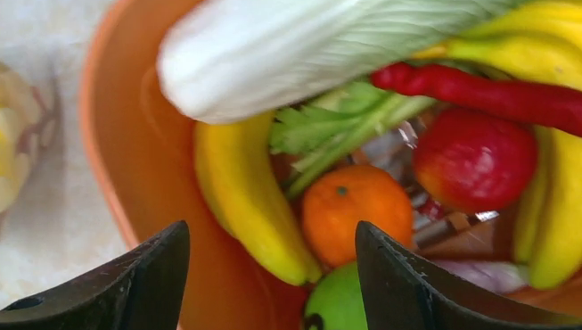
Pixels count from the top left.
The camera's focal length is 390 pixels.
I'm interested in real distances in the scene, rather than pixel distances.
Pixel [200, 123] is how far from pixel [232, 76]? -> Around 0.080 meters.
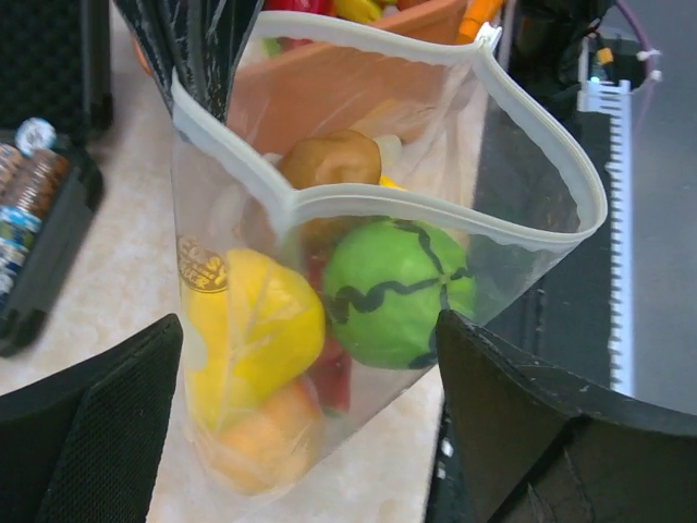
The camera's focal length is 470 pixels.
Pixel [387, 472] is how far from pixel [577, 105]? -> Around 0.395 meters.
